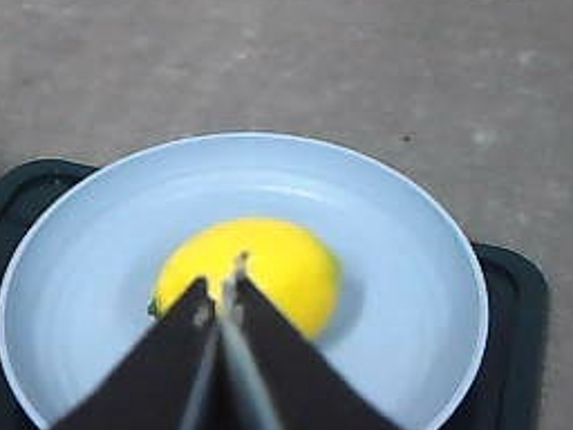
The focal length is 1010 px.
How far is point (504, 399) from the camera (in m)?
0.394
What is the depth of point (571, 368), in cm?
41.4
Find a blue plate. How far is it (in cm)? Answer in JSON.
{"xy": [404, 337], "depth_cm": 41.8}
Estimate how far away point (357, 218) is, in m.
0.467
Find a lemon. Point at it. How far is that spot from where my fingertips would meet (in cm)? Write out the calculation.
Where the fingertips would meet: at (227, 351), depth ~ 12.3 cm
Lemon: at (294, 267), depth ~ 38.9 cm
Forward = object depth - fingertip depth = 38.9 - 12.3 = 26.6 cm
Right of the fingertips ~ 2.8 cm
Down from the fingertips ~ 3.2 cm
Straight-line distance = sqrt(forward**2 + right**2 + down**2) = sqrt(26.6**2 + 2.8**2 + 3.2**2) = 26.9 cm
